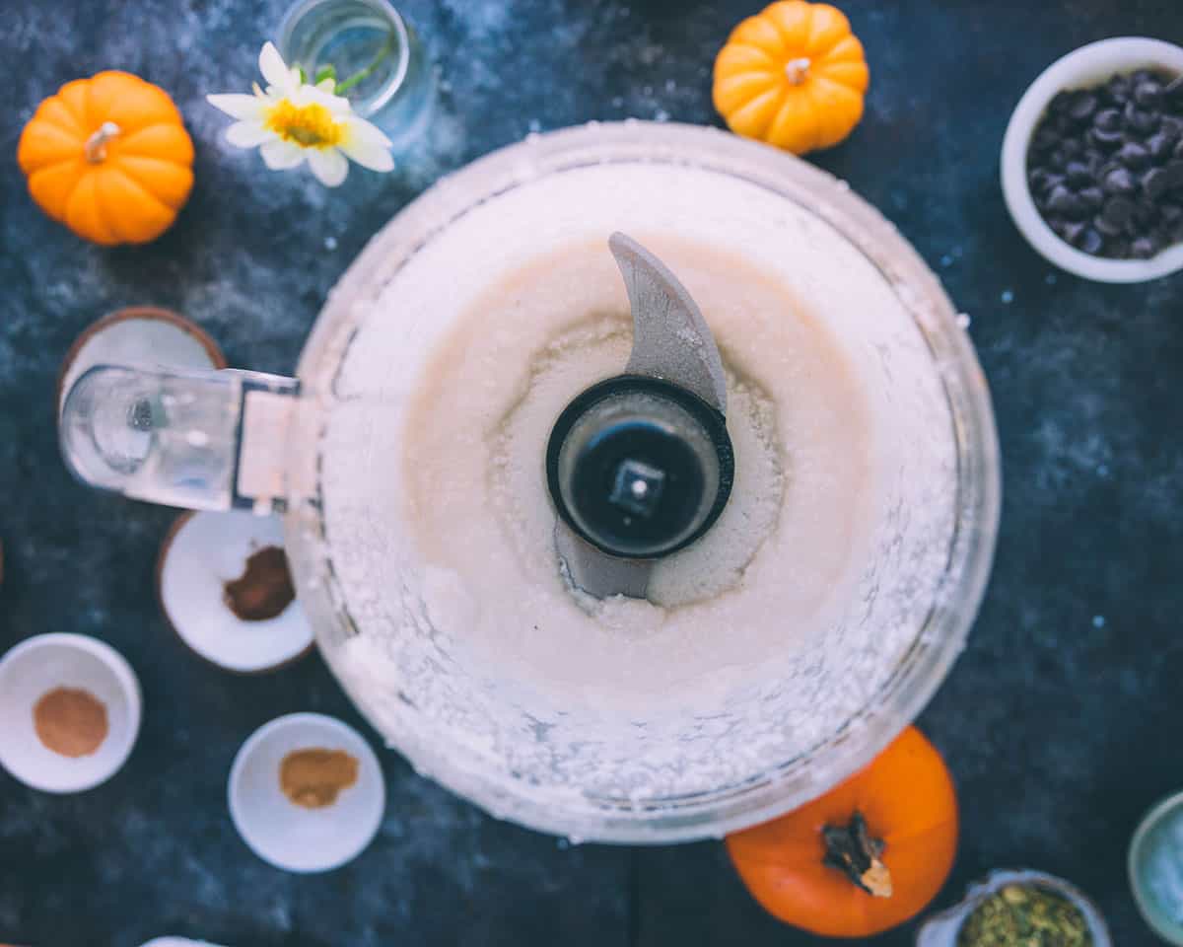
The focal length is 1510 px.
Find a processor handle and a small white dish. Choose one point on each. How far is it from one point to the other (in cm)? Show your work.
Processor handle: pixel (179, 436), depth ≈ 40.0 cm
Small white dish: pixel (294, 821), depth ≈ 60.6 cm
Difference in the image plane ≈ 15.0 cm
Depth difference = 60.6 − 40.0 = 20.6 cm
Total distance = √(difference in the image plane² + depth difference²) = √(15.0² + 20.6²) = 25.5 cm
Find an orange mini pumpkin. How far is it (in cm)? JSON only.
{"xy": [859, 845], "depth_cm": 55.6}
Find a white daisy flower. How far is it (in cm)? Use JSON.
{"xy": [303, 123], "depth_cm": 53.2}
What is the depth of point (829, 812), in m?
0.573
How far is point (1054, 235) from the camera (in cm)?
55.7
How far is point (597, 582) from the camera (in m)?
0.401
